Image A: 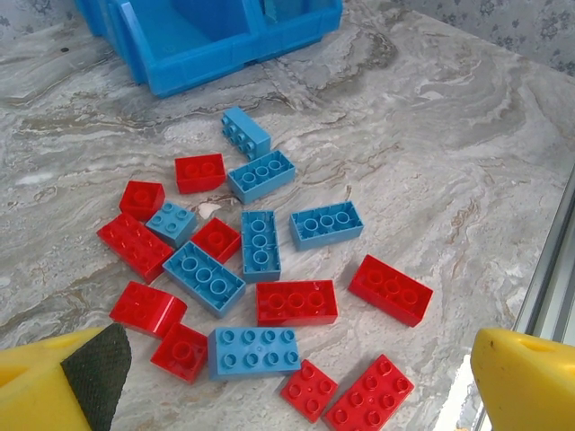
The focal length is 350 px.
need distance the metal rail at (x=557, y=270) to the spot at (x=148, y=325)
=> 39.0cm
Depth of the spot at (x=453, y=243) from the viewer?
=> 35.7cm
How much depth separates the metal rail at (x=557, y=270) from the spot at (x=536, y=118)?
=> 14.4cm
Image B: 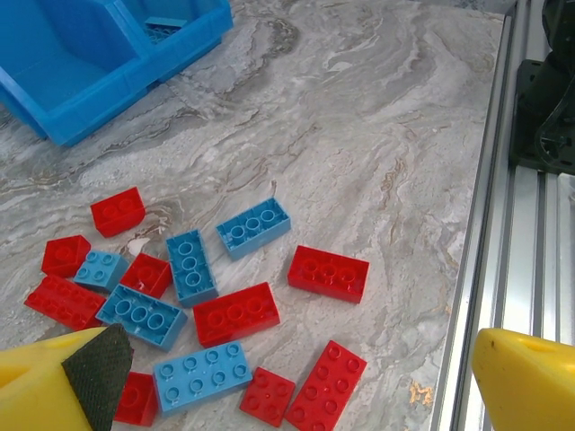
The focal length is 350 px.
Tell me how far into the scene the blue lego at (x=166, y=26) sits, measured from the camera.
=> 52.3cm
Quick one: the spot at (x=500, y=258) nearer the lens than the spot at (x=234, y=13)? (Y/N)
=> Y
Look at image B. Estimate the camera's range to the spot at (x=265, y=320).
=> 27.6cm
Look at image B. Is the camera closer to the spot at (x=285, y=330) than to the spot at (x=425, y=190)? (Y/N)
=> Y
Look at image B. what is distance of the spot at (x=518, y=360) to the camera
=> 7.2cm
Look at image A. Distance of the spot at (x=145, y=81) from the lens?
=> 43.5cm
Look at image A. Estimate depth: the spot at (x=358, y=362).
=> 28.1cm
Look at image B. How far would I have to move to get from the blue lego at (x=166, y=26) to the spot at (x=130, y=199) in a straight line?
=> 32.0cm
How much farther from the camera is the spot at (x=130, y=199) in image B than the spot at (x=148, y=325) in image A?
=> 8.6cm
